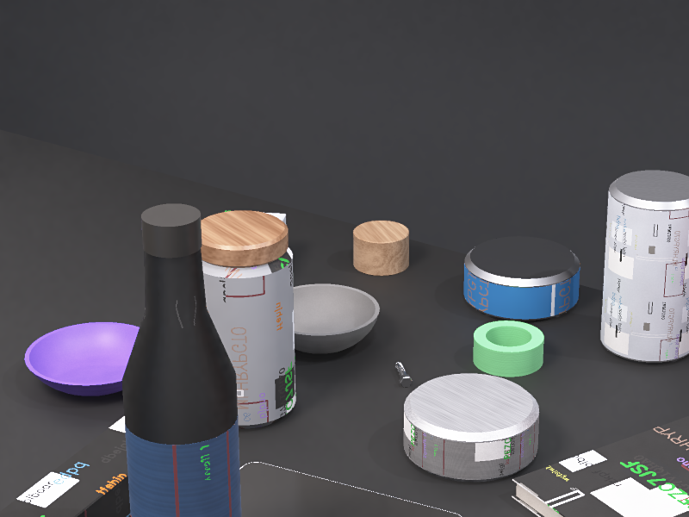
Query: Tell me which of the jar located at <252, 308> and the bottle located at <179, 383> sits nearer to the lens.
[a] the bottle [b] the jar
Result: [a] the bottle
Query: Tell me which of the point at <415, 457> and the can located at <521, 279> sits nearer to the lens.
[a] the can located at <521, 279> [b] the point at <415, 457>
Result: [b] the point at <415, 457>
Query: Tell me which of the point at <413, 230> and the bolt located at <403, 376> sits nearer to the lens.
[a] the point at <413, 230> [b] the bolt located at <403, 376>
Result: [b] the bolt located at <403, 376>
